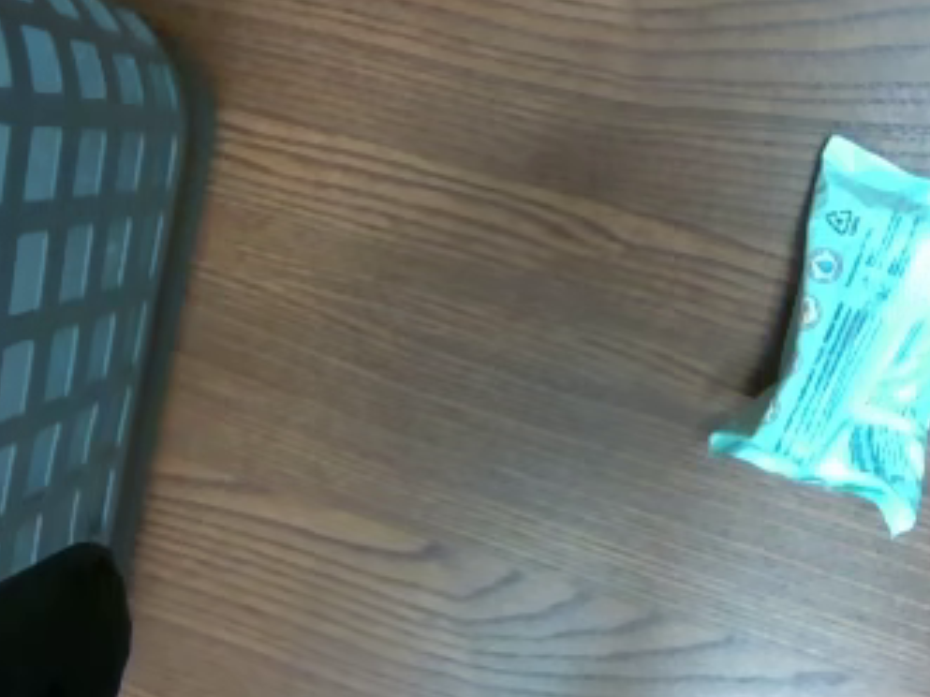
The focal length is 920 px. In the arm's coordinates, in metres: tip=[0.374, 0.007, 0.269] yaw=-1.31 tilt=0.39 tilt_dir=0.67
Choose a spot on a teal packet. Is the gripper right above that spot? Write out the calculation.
Teal packet: at (917, 259)
Going straight down, the gripper lands at: (698, 295)
Error right in the picture ~ 0.079 m
Error up in the picture ~ 0.018 m
Picture right, in the arm's axes = (cos(yaw), sin(yaw)) = (cos(-1.31), sin(-1.31)) = (0.258, -0.966)
Picture up, in the arm's axes = (-sin(yaw), cos(yaw)) = (0.966, 0.258)
Move = error right * picture right + error up * picture up = 0.079 * (0.258, -0.966) + 0.018 * (0.966, 0.258) = (0.038, -0.072) m
Goal = tip + move = (0.374, 0.007) + (0.038, -0.072) = (0.412, -0.065) m
Length of the move = sqrt(0.038**2 + (-0.072)**2) = 0.081 m
Lined up (within 0.02 m)? 0.081 >= 0.02, so no
